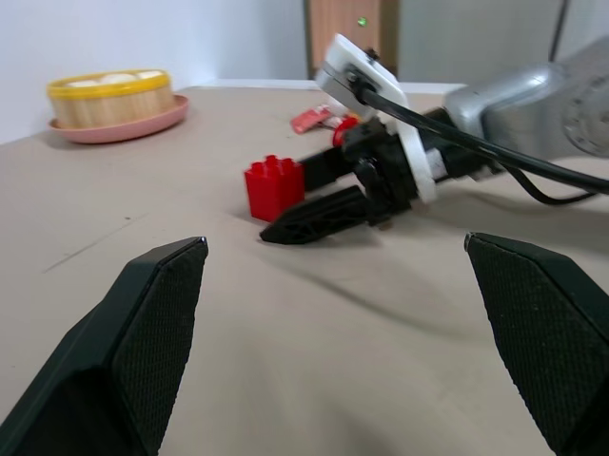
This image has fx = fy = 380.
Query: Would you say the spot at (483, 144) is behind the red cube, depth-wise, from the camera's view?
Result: no
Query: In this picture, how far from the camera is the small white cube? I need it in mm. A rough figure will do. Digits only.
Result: small white cube not visible
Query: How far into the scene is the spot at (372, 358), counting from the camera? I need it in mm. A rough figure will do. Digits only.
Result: 166
